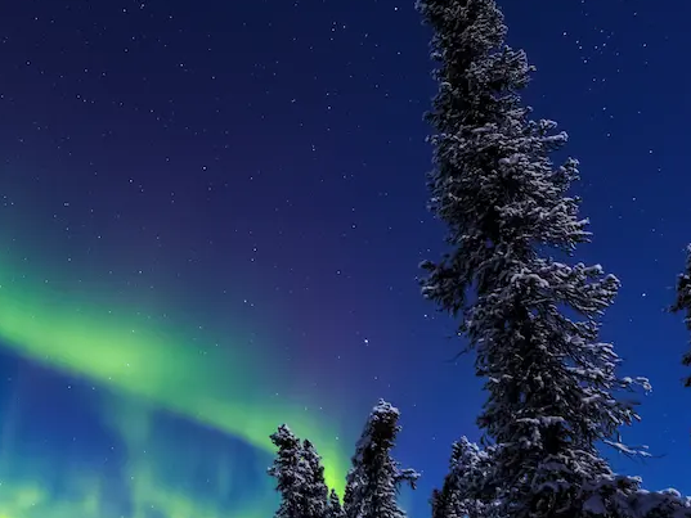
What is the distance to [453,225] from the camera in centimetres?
1377

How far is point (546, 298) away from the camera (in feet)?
40.5

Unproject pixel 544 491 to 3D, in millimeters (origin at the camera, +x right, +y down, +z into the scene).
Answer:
(3015, 3737, 11208)

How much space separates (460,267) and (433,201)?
1449mm

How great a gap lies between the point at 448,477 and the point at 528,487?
1664cm

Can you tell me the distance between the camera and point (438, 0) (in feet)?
51.2

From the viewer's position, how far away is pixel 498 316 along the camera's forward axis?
12.5 meters

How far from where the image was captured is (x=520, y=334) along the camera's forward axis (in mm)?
12311

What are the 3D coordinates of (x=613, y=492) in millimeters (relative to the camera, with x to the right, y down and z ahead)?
(3786, 3501, 10645)

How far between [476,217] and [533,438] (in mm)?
4255

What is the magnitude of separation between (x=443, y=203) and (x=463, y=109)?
2152mm

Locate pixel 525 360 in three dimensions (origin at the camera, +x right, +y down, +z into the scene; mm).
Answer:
(2960, 1812, 12346)

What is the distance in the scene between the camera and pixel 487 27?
14.9 metres

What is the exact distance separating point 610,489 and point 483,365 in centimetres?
297

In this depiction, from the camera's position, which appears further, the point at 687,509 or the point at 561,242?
the point at 561,242

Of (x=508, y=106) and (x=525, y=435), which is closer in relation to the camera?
(x=525, y=435)

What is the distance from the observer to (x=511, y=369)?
40.3ft

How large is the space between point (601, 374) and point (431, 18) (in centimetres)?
829

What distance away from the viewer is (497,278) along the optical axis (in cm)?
1291

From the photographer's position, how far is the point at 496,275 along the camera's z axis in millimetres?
12977

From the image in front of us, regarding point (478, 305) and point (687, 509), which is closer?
point (687, 509)
